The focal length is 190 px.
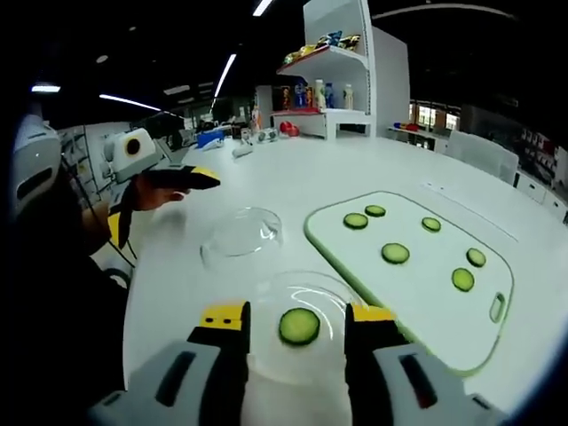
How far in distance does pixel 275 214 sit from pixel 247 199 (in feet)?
0.28

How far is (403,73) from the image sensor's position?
7.189ft

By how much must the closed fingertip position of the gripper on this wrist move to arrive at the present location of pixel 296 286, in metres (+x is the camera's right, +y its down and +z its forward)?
(-0.008, 0.013, 0.042)

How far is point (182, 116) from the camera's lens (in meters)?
4.99

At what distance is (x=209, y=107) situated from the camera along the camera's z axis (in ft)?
17.36

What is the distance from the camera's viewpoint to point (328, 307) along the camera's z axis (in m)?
0.15

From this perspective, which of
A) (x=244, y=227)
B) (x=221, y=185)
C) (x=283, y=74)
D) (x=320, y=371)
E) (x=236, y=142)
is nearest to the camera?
(x=320, y=371)

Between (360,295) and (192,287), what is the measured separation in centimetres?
17.2

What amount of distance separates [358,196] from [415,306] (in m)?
0.22

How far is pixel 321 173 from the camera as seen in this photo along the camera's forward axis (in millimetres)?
439

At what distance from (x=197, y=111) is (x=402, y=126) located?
20.364 ft

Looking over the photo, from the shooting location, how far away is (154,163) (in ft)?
0.74

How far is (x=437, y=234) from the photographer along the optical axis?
20.2 cm

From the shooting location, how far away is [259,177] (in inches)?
17.50

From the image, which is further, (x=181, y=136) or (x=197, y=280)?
(x=181, y=136)

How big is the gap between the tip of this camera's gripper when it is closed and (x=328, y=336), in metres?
0.04

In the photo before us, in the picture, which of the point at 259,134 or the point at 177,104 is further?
the point at 177,104

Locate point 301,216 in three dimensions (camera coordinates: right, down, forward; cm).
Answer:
(1.1, 0.3, 27.8)

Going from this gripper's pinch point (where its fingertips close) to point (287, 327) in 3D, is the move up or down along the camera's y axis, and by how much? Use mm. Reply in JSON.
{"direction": "down", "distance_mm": 33}

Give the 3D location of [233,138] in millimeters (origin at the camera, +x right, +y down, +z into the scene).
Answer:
(-465, -593, 1317)

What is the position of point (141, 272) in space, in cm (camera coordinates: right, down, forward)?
(-20.3, 7.8, 17.9)

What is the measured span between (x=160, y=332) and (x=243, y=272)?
11.4 centimetres

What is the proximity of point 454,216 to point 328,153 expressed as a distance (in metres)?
0.47

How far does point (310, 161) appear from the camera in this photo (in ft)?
1.75

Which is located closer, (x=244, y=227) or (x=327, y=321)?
(x=327, y=321)

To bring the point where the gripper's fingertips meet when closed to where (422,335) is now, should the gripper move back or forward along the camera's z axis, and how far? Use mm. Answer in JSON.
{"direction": "back", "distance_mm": 28}

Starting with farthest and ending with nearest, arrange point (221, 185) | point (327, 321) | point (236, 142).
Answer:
point (236, 142) > point (221, 185) > point (327, 321)
